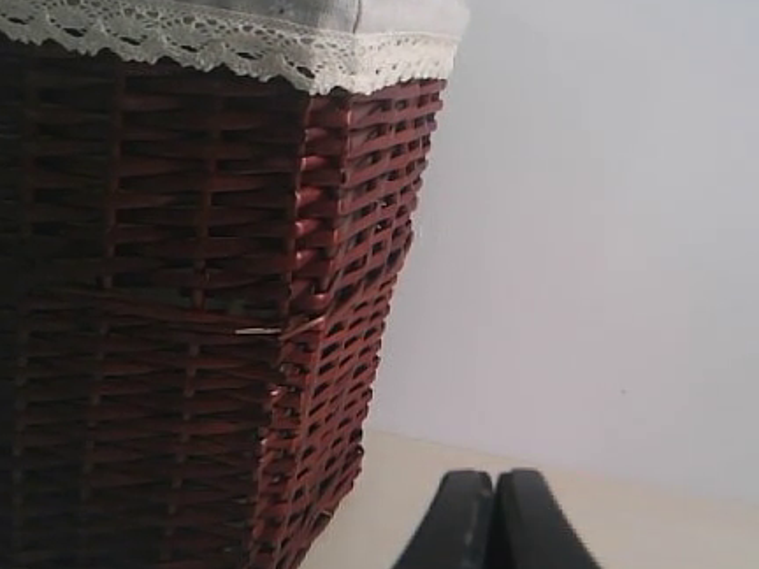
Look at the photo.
Tell me the sideways distance I'd have to cover to line up with the basket at pixel [169, 243].
Options: 5.3 in to the right | 5.3 in to the left
5.3 in to the left
Tell me whether the jaws would still fall short of the basket at pixel [169, 243] once pushed 20 in along their axis.
Options: No | Yes
No
